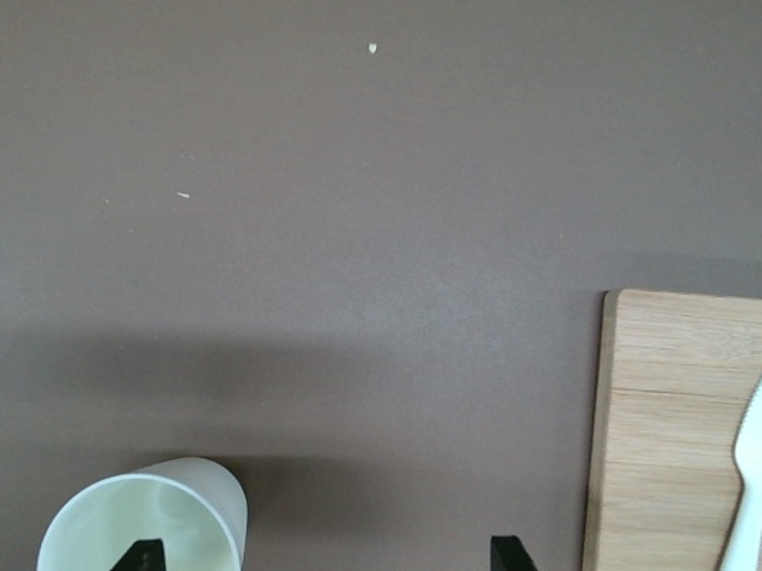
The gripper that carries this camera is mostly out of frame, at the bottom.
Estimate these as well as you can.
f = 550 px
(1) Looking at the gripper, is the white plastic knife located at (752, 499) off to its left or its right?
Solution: Right.
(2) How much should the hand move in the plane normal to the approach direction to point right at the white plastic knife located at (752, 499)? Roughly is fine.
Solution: 21 centimetres right; 3 centimetres down.
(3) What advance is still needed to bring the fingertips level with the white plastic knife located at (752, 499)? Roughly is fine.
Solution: Roughly 11 centimetres.
